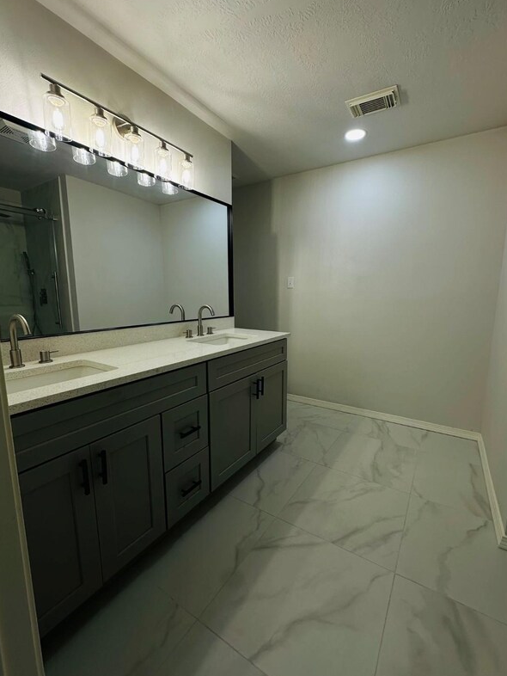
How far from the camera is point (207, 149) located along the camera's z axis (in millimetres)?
2070

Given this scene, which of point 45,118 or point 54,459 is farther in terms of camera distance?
point 45,118

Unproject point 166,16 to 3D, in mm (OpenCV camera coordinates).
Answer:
(-375, -1391, 1288)

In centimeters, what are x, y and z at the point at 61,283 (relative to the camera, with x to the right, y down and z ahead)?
(-92, -26, 143)

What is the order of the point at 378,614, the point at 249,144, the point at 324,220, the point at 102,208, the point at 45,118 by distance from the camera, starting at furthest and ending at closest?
the point at 324,220 → the point at 249,144 → the point at 102,208 → the point at 45,118 → the point at 378,614

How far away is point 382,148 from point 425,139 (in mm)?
305

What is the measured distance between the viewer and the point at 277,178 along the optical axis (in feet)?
9.82

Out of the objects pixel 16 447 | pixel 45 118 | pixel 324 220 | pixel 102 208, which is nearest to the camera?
pixel 16 447

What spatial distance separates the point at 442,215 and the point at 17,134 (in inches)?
105

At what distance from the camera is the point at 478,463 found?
201cm

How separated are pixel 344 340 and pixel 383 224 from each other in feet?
3.54

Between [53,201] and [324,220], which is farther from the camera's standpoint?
[324,220]

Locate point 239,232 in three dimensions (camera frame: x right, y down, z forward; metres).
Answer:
(-0.15, -1.19, 3.31)

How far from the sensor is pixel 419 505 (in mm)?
1628

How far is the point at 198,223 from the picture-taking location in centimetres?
214

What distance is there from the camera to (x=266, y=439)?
2032mm

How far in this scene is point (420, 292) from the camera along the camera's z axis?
241cm

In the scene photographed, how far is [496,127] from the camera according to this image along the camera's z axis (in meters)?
2.03

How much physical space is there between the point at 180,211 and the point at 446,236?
79.8 inches

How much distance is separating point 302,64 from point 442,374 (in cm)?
235

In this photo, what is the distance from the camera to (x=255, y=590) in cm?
118

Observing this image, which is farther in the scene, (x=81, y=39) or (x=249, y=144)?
(x=249, y=144)

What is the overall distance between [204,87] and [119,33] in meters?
0.48
